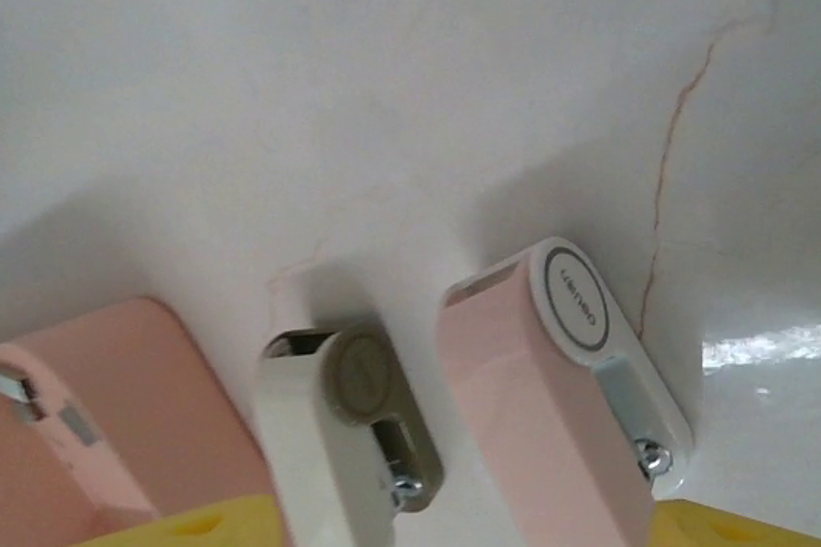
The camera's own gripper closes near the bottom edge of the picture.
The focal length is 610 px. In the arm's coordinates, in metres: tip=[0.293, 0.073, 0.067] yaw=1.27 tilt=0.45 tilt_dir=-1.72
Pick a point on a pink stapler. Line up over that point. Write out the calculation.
Pink stapler: at (570, 410)
Going straight down, the gripper lands at: (517, 438)
Error right in the image: about 0.008 m
Error up in the image: about 0.007 m
Image right, in the arm's axes = (cos(yaw), sin(yaw)) = (cos(1.27), sin(1.27)) = (0.296, 0.955)
Image up, in the arm's axes = (-sin(yaw), cos(yaw)) = (-0.955, 0.296)
Move = error right * image right + error up * image up = 0.008 * (0.296, 0.955) + 0.007 * (-0.955, 0.296) = (-0.004, 0.010) m
New position = tip + move = (0.293, 0.073) + (-0.004, 0.010) = (0.289, 0.083) m
Distance to move = sqrt((-0.004)^2 + 0.010^2) = 0.011 m
Lined up before the move (within 0.02 m)? 0.011 < 0.02, so yes
